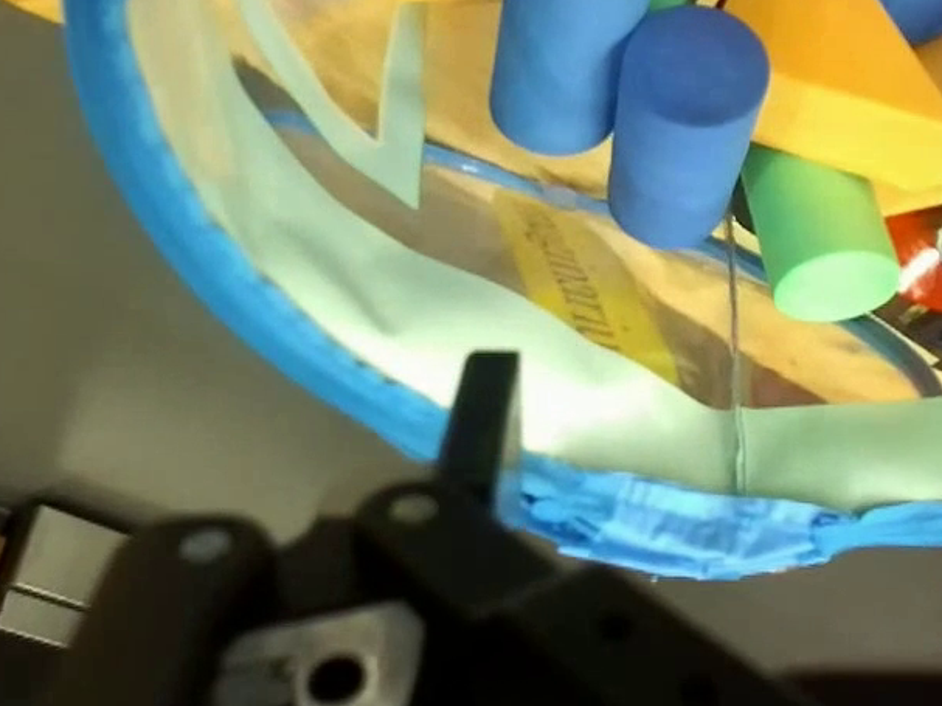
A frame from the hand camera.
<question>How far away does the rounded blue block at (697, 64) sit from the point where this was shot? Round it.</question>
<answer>Close to 29 cm.</answer>
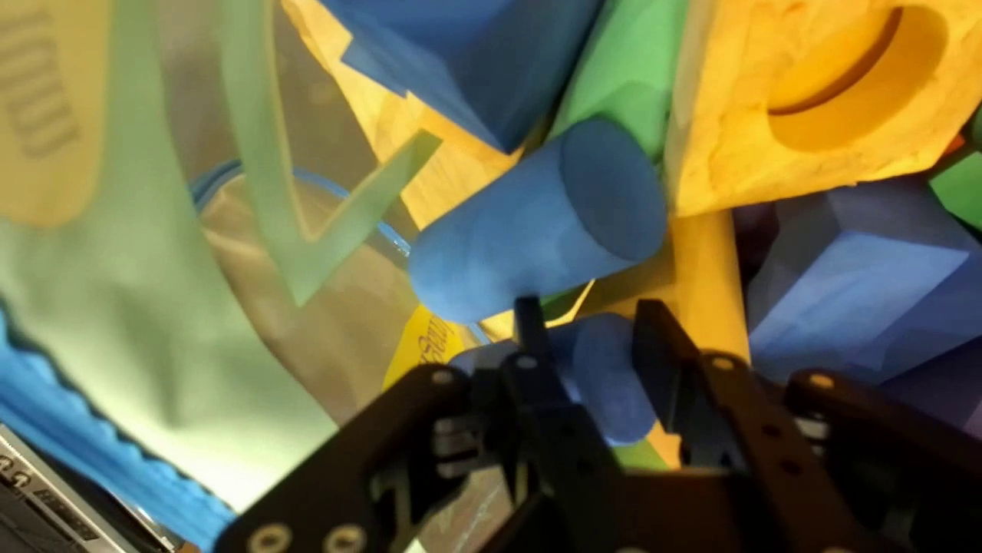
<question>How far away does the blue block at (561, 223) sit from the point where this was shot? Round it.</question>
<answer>Close to 14 cm.</answer>
